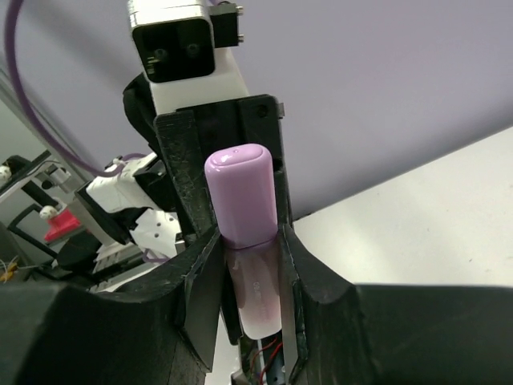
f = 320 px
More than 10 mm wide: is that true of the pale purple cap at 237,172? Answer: Yes
